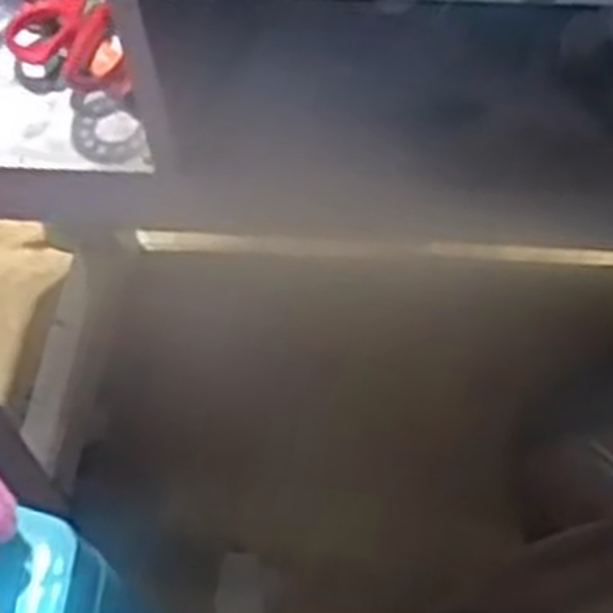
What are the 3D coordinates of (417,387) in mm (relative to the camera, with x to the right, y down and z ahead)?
(125, 91, 1340)

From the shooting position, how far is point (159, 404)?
1.305m

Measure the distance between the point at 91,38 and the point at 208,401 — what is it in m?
0.640

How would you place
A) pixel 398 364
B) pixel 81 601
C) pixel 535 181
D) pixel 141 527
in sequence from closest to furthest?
pixel 535 181 → pixel 81 601 → pixel 141 527 → pixel 398 364

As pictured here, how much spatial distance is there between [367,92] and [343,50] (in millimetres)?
28

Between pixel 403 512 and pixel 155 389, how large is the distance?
0.984 ft

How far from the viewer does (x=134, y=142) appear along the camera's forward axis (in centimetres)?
71.3

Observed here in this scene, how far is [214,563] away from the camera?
1.226m

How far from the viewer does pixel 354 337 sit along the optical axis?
1.329 meters

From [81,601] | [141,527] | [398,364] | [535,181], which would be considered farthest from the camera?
[398,364]

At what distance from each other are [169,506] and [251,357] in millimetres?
191

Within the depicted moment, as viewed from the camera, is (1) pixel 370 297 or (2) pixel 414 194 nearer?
(2) pixel 414 194

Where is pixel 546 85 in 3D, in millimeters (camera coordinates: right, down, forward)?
(144, -133, 710)

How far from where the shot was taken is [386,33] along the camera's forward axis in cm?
71.0

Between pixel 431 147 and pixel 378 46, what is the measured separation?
0.223ft

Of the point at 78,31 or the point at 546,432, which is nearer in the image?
the point at 78,31

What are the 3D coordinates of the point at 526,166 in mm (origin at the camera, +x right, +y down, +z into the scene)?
(131, -84, 704)

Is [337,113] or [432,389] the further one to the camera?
[432,389]

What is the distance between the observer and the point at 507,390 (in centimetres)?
136.0

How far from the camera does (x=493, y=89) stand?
2.330 ft

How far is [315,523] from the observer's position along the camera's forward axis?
127.6 centimetres

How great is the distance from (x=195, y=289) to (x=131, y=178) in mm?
623

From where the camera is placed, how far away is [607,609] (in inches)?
24.56
